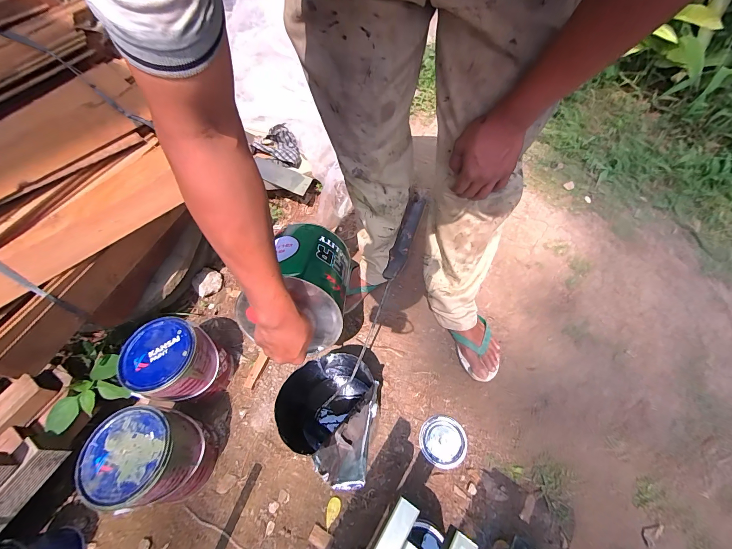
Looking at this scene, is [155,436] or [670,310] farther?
[670,310]

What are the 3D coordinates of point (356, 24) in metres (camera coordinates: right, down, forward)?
(-0.013, -0.354, 0.442)

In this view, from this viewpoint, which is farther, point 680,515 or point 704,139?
point 704,139

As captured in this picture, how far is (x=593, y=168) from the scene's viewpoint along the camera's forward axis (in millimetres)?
1104

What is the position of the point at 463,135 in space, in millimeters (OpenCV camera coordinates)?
(156, -223, 500)

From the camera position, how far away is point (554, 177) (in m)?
1.12

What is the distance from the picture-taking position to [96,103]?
26.53 inches

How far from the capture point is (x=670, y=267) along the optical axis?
0.91 meters

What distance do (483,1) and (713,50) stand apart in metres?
1.37

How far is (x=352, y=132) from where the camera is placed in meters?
0.55

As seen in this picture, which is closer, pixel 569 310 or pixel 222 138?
pixel 222 138

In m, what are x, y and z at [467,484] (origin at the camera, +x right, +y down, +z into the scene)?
(0.218, 0.451, 0.672)

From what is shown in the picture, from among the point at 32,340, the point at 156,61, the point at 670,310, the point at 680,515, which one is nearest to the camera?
the point at 156,61

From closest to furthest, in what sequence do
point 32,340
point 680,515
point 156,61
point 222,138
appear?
point 156,61, point 222,138, point 32,340, point 680,515

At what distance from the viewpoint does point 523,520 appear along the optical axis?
2.104 ft

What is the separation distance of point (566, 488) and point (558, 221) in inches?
29.46

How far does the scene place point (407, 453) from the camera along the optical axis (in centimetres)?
71.5

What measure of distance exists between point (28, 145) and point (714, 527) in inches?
60.39

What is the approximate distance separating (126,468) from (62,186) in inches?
22.07

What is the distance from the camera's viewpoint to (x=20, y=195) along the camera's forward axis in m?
0.59

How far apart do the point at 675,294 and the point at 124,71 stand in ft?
5.00

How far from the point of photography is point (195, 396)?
0.72 m

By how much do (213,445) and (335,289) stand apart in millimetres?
515
